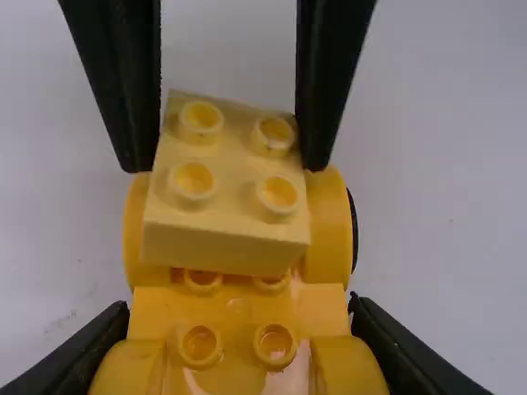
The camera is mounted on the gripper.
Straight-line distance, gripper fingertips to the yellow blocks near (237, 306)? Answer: 0.6 in
